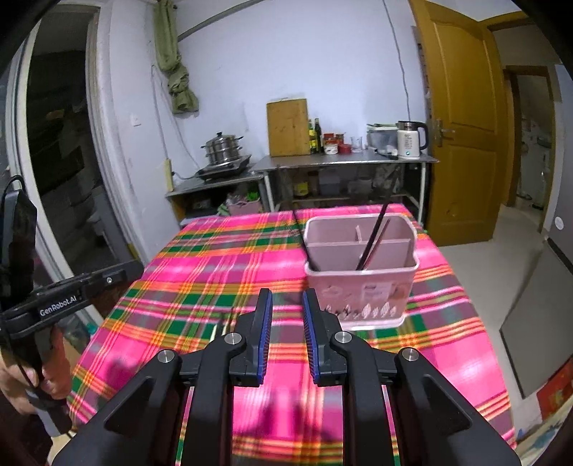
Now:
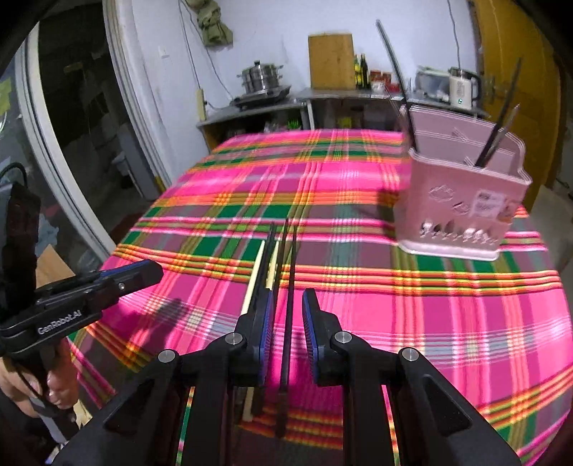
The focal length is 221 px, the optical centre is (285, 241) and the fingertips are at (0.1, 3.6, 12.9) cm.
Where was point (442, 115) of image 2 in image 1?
[340, 219]
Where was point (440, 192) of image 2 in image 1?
[331, 290]
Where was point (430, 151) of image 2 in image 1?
[324, 259]
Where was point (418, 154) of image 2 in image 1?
[308, 268]
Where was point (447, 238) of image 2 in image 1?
[349, 317]
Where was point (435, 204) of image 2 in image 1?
[330, 298]
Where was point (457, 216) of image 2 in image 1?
[351, 303]
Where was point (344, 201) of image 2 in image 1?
[276, 290]
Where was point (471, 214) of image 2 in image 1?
[363, 300]
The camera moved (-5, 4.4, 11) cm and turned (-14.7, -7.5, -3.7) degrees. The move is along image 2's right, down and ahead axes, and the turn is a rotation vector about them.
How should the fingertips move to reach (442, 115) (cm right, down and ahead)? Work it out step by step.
Match in image 1: (340, 219)
Lens distortion: too large to triangulate
Depth ≈ 17.9 cm
Right of the camera ≈ 18.6 cm
Down from the camera ≈ -14.8 cm
Offset = (right, down, depth) - fingertips = (18.6, -14.8, 17.9) - (0.1, 3.6, 12.9) = (18.5, -18.4, 5.0) cm
Between the fingers? no
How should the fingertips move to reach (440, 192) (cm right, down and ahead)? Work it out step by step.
Match in image 1: (331, 290)
Lens distortion: too large to triangulate
Depth ≈ 16.3 cm
Right of the camera ≈ 14.3 cm
Down from the camera ≈ -4.5 cm
Offset = (right, down, depth) - fingertips = (14.3, -4.5, 16.3) - (0.1, 3.6, 12.9) = (14.2, -8.1, 3.4) cm
Between the fingers? no
